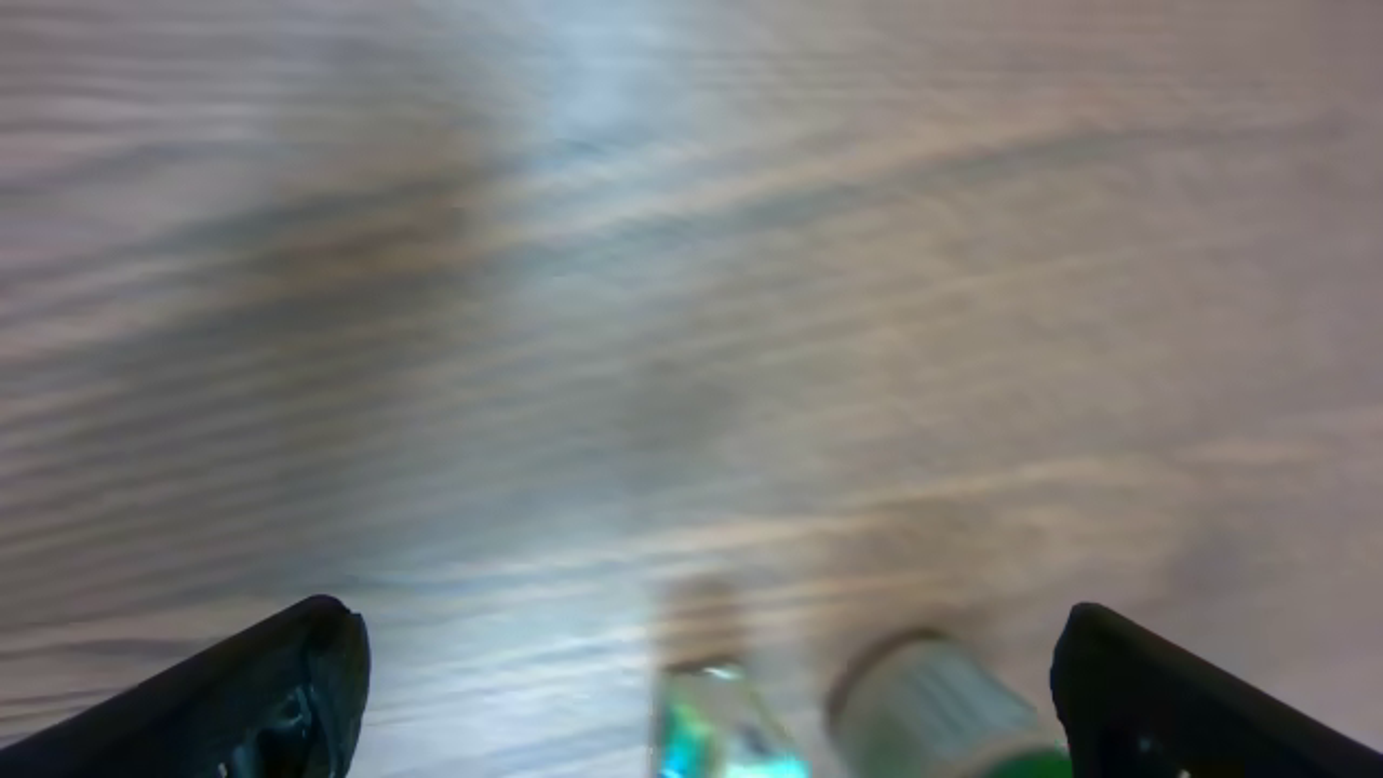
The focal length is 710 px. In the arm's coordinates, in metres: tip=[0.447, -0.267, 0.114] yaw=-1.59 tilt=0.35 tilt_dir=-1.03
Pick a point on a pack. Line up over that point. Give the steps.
Pack: pixel (724, 740)
Where the gripper would land: (570, 399)
Gap right in the picture ≈ 0.038 m
Gap up in the picture ≈ -0.101 m
Picture right, in the arm's axes = (cos(yaw), sin(yaw)) = (cos(-1.59), sin(-1.59)) = (-0.019, -1.000)
Picture up, in the arm's axes = (-sin(yaw), cos(yaw)) = (1.000, -0.019)
Move = gap right × picture right + gap up × picture up = 0.038 × (-0.019, -1.000) + (-0.101) × (1.000, -0.019) = (-0.102, -0.036) m
Goal = tip + move = (0.447, -0.267) + (-0.102, -0.036) = (0.345, -0.303) m
Length of the move = √((-0.102)² + (-0.036)²) = 0.108 m
Lined up already (within 0.02 m)? 0.108 ≥ 0.02, so no
